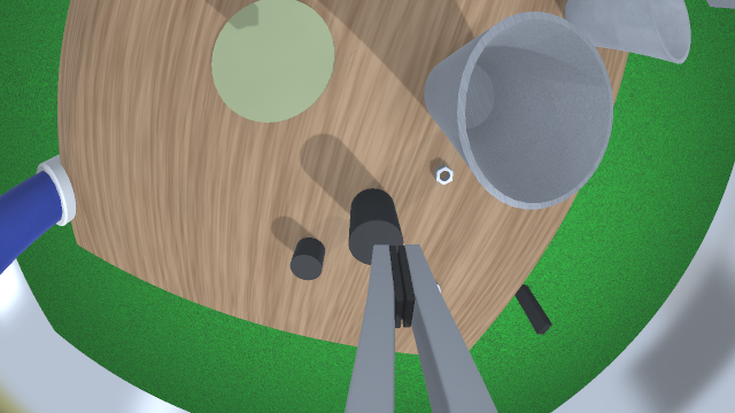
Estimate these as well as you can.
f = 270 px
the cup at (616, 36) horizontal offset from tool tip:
Right 161 millimetres.
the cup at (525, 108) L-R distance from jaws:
Right 90 millimetres.
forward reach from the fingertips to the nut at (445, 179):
119 millimetres.
